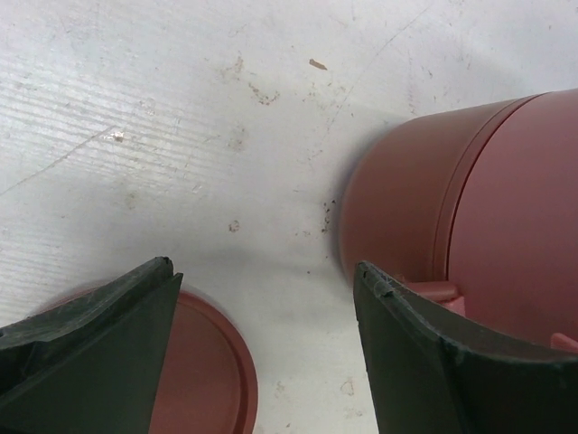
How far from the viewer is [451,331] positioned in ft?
0.264

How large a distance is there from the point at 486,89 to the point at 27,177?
0.311 m

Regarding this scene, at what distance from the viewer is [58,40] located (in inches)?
7.05

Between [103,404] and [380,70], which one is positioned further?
[380,70]

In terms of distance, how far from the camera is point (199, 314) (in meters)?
0.216

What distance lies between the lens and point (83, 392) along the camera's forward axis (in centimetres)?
7.8

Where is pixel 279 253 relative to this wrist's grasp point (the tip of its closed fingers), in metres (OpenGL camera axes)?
(0.004, -0.004, -0.091)

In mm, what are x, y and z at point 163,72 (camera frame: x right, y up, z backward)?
(-65, 75, -201)

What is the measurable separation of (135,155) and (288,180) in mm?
89

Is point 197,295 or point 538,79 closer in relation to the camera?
point 197,295

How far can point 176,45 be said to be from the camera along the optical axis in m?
0.203

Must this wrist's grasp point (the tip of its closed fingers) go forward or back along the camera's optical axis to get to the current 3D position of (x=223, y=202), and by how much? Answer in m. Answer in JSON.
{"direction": "forward", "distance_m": 0.072}

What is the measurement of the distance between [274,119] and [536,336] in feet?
0.543

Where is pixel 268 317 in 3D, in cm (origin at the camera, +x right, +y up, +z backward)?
(-1.3, -6.2, -24.0)

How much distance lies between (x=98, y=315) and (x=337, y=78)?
0.677 ft

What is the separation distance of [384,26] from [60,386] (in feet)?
0.869

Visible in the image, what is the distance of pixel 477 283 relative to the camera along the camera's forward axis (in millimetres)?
151

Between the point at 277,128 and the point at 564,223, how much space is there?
0.151 m

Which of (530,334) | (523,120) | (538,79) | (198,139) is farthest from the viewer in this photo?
(538,79)

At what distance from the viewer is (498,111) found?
0.174 m

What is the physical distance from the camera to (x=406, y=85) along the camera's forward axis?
0.885 feet

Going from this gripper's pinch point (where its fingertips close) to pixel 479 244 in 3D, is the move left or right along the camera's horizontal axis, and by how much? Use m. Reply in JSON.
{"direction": "right", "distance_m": 0.083}

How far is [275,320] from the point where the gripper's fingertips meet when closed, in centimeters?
10.4

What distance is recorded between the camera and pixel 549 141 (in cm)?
14.3

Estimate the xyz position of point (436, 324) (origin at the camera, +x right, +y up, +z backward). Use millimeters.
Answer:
(32, -23, -85)

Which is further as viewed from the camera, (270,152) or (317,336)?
(317,336)

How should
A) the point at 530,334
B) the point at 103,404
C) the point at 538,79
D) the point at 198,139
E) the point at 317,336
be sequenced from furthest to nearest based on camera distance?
the point at 538,79 > the point at 317,336 > the point at 198,139 > the point at 530,334 > the point at 103,404
